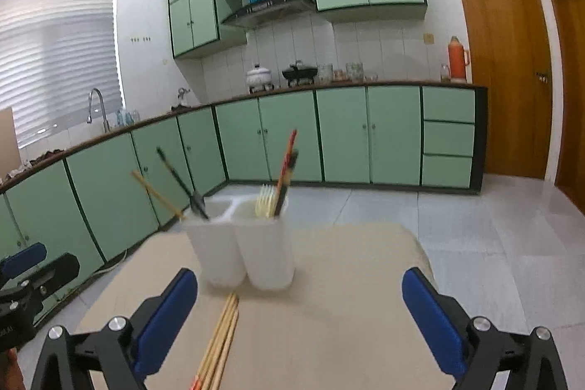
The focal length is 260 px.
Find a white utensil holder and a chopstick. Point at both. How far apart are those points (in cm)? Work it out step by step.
White utensil holder: at (265, 245), depth: about 32.0 cm
Chopstick: at (152, 190), depth: about 29.4 cm
Offset across the image: about 16.4 cm
Depth offset = 32.0 - 29.4 = 2.6 cm
Total distance = sqrt(offset across the image^2 + depth offset^2) = sqrt(16.4^2 + 2.6^2) = 16.6 cm
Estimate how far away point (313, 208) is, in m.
1.69
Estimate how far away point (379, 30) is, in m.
1.71
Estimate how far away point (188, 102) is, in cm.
231.8
